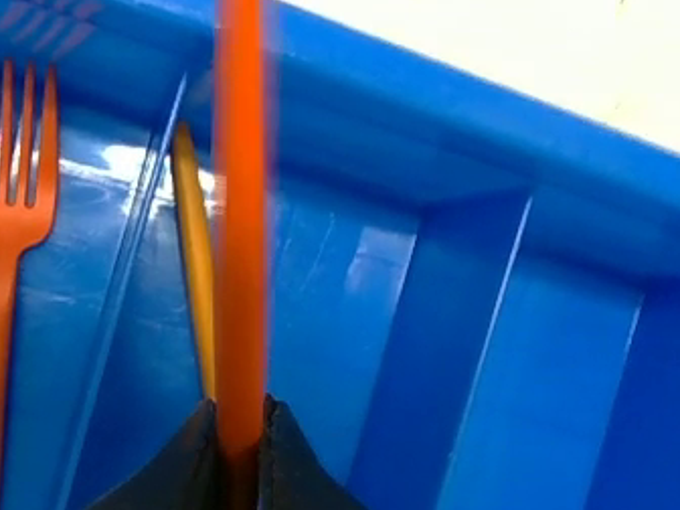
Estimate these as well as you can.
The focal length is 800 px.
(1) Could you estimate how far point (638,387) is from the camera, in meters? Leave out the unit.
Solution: 0.255
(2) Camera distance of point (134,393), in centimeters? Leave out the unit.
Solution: 21.5
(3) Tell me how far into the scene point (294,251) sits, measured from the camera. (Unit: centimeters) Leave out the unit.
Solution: 23.0
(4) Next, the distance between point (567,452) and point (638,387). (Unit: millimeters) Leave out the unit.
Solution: 30
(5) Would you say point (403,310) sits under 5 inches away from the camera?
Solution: no
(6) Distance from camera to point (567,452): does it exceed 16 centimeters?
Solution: yes
